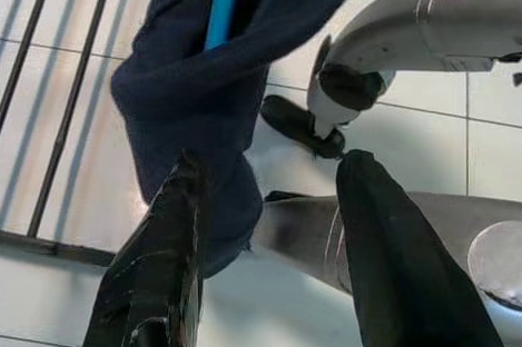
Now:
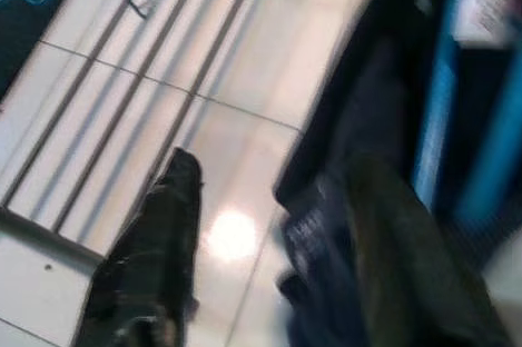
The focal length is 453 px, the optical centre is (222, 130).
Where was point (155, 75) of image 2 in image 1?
[43, 40]
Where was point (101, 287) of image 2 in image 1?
on the gripper
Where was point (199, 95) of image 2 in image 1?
[95, 53]
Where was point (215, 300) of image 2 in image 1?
hidden
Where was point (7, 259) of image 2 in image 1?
out of view
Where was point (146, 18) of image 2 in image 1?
out of view
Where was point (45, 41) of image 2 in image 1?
out of view
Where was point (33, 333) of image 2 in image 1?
out of view
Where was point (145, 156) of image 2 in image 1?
[50, 126]
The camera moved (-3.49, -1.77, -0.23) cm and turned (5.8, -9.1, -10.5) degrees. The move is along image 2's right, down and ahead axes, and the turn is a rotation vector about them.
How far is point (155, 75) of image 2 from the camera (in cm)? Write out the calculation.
Match in image 1: (43, 40)
Lens distortion: small
With the camera's turn undone = (43, 40) rotated by (-5.8, 9.1, 10.5) degrees = (138, 67)
Shift in x = 138 - 155 = -17 px
Pixels from centre = 138 - 222 = -84 px
Depth = (focal length × move right - pixels from centre × move ahead) / shift = (453 × (-3.49) - (-84) × (-0.23)) / (-17) = (-1580.97 - 19.32) / (-17) = -1600.29 / (-17) = 94.1 cm
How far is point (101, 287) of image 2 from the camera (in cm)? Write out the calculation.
Match in image 1: it moves with the camera, so can't triangulate
Estimated depth ≈ 6.6 cm
